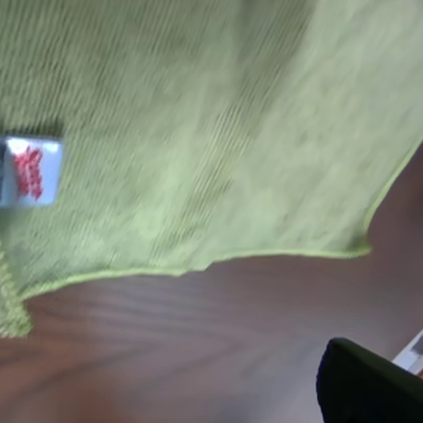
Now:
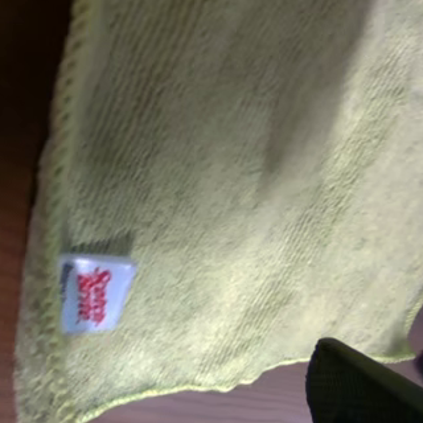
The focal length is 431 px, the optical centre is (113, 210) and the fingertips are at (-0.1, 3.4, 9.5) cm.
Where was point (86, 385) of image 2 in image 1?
[40, 260]
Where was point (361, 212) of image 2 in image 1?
[296, 106]
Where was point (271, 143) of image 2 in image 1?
[184, 34]
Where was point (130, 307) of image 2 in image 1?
[72, 189]
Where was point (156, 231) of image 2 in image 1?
[83, 119]
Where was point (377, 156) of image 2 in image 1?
[300, 47]
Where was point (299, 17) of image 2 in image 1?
out of view
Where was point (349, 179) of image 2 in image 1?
[273, 68]
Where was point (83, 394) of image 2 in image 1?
[39, 269]
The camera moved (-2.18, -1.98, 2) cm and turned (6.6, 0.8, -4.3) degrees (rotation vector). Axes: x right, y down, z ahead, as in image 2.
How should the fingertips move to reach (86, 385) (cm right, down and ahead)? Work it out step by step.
In image 1: (40, 260)
Lens distortion: small
Corrected for the turn = (40, 260) rotated by (-6.6, -0.8, 4.3) degrees = (27, 305)
Parallax in y = 305 - 385 = -80 px
Pixels from centre = 305 - 210 = 95 px
Depth = (focal length * move down - pixels from centre * move ahead) / parallax = (431 * (-1.98) - 95 * 2) / (-80) = (-853.38 - 190) / (-80) = -1043.38 / (-80) = 13.0 cm
Right of the camera = (x - centre x) * depth / focal length = (86 - 113) * 13.0 / 431 = -0.8 cm
Down from the camera = (y - centre y) * depth / focal length = (385 - 210) * 13.0 / 431 = 5.3 cm
Offset = (right, down, depth) - fingertips = (-0.8, 5.3, 13.0) - (-0.1, 3.4, 9.5) = (-0.7, 1.9, 3.5) cm
Is that point where the fingertips would close? no
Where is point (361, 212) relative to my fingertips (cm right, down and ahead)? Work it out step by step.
In image 1: (296, 106)
Lens distortion: small
Corrected for the turn = (296, 106) rotated by (-6.6, -0.8, 4.3) degrees = (291, 171)
Parallax in x = 291 - 361 = -70 px
Pixels from centre = 291 - 113 = 178 px
Depth = (focal length * move right - pixels from centre * move ahead) / parallax = (431 * (-2.18) - 178 * 2) / (-70) = (-939.58 - 356) / (-70) = -1295.58 / (-70) = 18.5 cm
Right of the camera = (x - centre x) * depth / focal length = (361 - 113) * 18.5 / 431 = 10.6 cm
Down from the camera = (y - centre y) * depth / focal length = (212 - 210) * 18.5 / 431 = 0.1 cm
Offset = (right, down, depth) - fingertips = (10.6, 0.1, 18.5) - (-0.1, 3.4, 9.5) = (10.7, -3.3, 9.0) cm
Is that point where the fingertips would close? no
